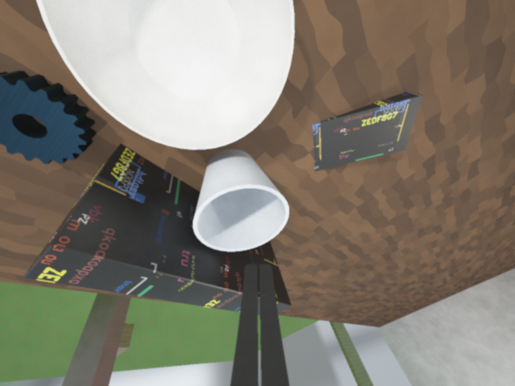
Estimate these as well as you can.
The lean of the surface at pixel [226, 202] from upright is 9°.
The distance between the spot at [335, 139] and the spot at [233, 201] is 13.4 centimetres.
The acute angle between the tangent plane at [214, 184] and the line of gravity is 9°.
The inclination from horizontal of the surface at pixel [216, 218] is 81°.
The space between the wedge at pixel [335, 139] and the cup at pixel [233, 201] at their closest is 6.9 centimetres.
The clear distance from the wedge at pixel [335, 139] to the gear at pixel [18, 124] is 19.6 centimetres.
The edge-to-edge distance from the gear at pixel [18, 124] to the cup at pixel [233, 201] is 9.1 centimetres.
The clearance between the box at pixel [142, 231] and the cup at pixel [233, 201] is 0.4 centimetres.
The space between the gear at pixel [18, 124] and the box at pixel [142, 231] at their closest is 1.6 centimetres.
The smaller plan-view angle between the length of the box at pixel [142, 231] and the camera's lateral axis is 50°.
